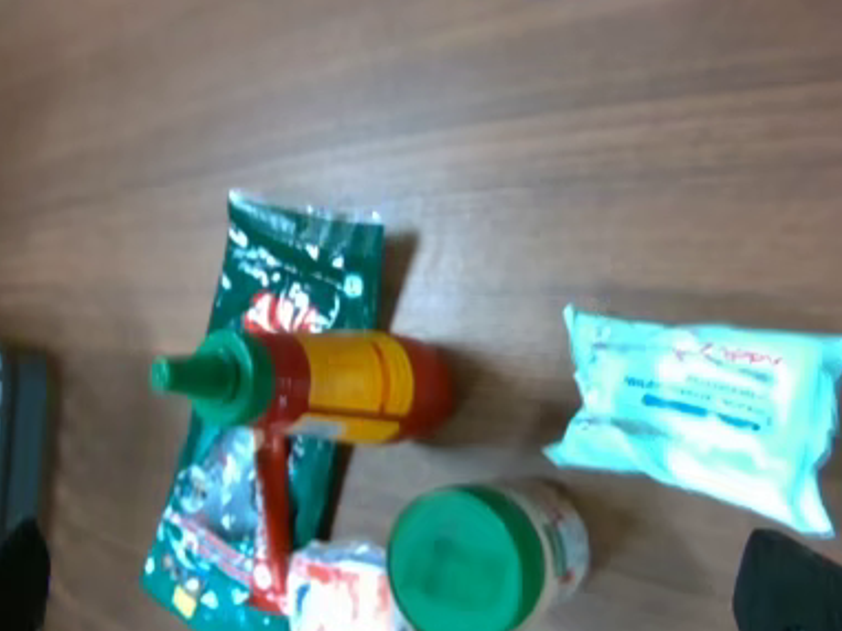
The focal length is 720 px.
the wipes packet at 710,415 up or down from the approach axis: down
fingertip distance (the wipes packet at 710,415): 0.249 meters
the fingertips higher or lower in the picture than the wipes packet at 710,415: lower
